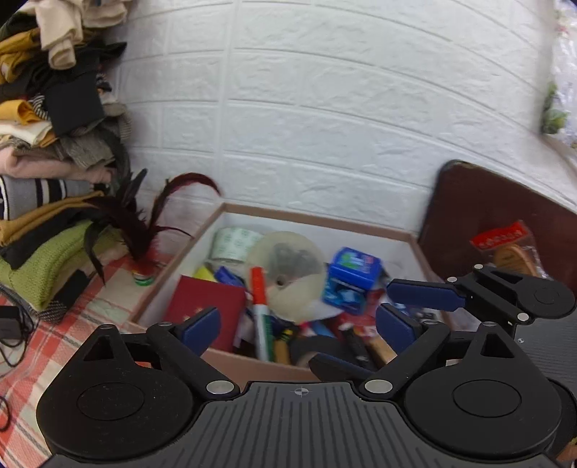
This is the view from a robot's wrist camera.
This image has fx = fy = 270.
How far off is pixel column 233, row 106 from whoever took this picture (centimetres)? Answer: Looks like 32.8 centimetres.
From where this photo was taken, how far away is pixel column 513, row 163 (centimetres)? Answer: Around 31.6 centimetres.
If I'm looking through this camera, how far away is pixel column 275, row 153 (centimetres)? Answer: Roughly 36.0 centimetres.
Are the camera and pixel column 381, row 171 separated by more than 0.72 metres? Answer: Nope
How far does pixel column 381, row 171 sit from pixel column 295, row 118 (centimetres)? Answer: roughly 13.9 centimetres
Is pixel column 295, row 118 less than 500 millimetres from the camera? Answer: Yep
